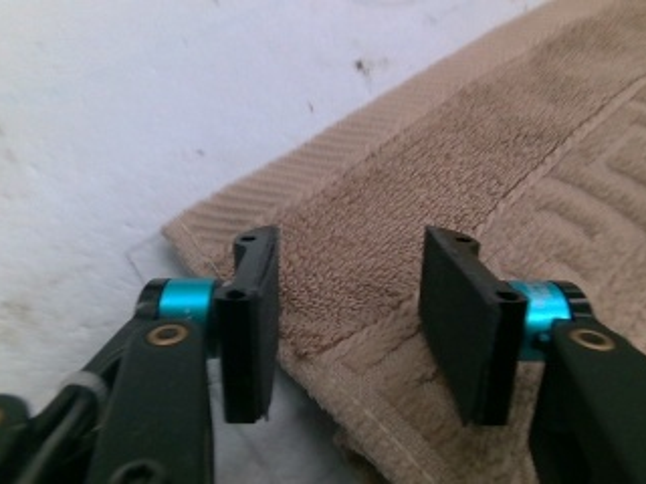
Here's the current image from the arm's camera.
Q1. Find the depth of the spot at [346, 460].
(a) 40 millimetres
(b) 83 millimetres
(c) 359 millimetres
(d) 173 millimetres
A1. (b) 83 millimetres

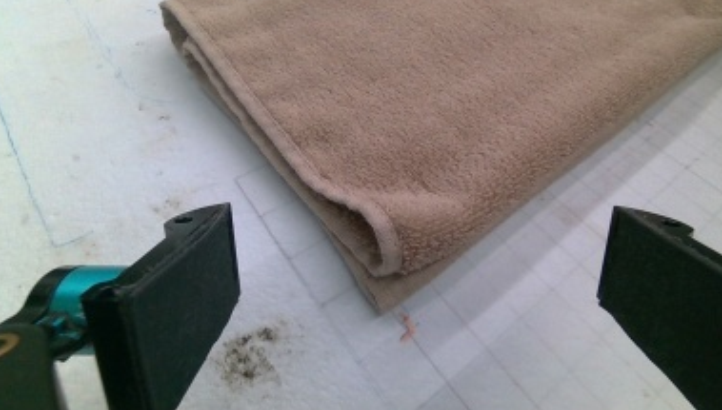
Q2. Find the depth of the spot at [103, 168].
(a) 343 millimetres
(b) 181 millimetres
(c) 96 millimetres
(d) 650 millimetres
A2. (b) 181 millimetres

